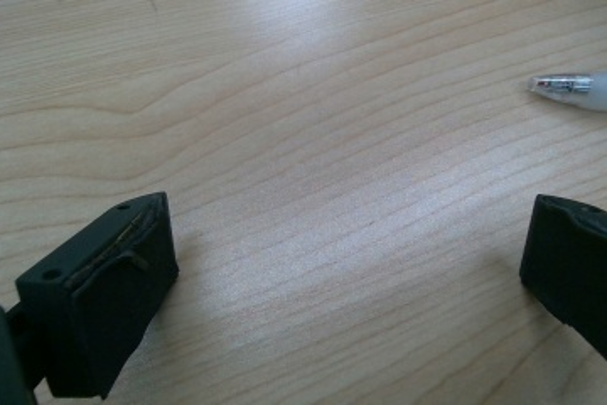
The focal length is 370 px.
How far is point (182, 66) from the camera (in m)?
0.13
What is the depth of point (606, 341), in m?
0.06
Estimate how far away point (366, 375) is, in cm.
8.6
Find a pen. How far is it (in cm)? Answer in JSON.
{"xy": [601, 91], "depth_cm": 11.3}
